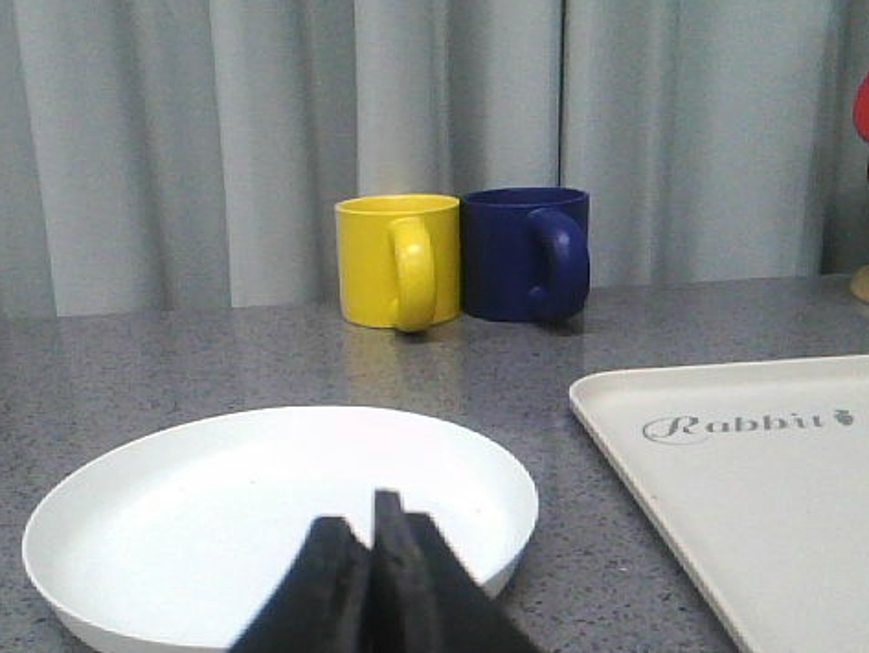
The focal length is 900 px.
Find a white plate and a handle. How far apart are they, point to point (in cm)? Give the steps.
White plate: at (164, 543), depth ~ 35.0 cm
Handle: at (559, 298), depth ~ 58.6 cm
Difference across the image ~ 23.3 cm
Depth difference = 58.6 - 35.0 = 23.6 cm
Distance = sqrt(difference across the image**2 + depth difference**2) = sqrt(23.3**2 + 23.6**2) = 33.2 cm
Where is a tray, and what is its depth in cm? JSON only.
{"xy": [792, 479], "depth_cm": 37.0}
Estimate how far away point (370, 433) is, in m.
0.42
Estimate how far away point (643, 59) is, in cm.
65.9
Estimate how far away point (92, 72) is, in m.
0.66
